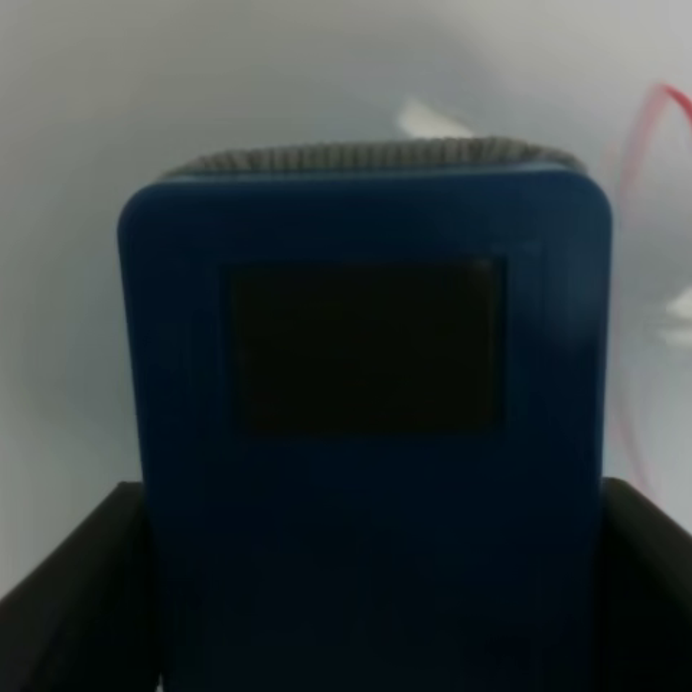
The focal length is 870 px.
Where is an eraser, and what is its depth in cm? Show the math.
Pixel: (366, 476)
Edge pixels: (137, 421), (601, 421)
Span in the image = 601 − 137 = 464 px
True span ≈ 5.2 cm
Depth = focal length × true span / span in the image = 870 × 5.2 / 464 = 9.8 cm
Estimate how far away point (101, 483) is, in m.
0.164
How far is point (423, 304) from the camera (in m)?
0.095
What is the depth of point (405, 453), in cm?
9.8
